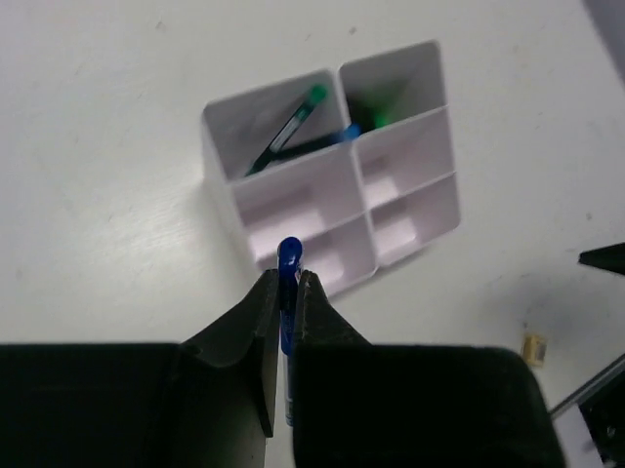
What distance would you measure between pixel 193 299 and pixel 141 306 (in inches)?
1.71

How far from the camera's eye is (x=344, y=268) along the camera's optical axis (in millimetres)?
369

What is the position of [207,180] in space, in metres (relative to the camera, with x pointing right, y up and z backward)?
(-0.089, 0.052, -0.348)

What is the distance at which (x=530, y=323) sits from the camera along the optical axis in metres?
0.435

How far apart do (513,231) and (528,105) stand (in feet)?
0.570

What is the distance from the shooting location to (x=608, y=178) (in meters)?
0.510

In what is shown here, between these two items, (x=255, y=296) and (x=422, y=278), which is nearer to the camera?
(x=255, y=296)

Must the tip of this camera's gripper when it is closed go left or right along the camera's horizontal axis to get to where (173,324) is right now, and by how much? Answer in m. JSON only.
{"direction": "left", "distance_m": 0.108}

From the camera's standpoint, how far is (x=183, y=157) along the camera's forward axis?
1.162 feet

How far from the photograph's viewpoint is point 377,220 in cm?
39.6

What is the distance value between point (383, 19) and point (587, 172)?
332 millimetres

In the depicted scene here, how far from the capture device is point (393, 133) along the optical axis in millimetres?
314

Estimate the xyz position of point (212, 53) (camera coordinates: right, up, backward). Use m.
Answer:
(-0.092, 0.184, -0.379)

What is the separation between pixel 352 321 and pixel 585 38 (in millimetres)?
538

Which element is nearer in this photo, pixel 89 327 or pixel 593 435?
pixel 89 327

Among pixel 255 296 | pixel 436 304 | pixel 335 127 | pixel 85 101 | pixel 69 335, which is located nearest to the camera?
pixel 255 296

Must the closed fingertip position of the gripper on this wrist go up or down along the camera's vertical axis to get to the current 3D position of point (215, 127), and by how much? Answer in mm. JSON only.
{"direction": "up", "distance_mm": 90}

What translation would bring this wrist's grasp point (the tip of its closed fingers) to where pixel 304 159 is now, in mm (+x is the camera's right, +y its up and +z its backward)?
(5, 71, -115)

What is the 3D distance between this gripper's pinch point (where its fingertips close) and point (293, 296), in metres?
0.015

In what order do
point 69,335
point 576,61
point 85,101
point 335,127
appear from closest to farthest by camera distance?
point 335,127 < point 69,335 < point 85,101 < point 576,61

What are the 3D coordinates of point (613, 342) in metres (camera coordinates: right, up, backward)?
(0.378, -0.129, -0.465)

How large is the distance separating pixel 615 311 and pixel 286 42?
51.2 cm

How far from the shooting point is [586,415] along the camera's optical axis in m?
0.430

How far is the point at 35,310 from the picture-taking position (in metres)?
0.301

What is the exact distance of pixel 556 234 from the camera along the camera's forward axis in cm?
46.7

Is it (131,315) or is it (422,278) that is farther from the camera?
(422,278)

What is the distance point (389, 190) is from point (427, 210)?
0.048 meters
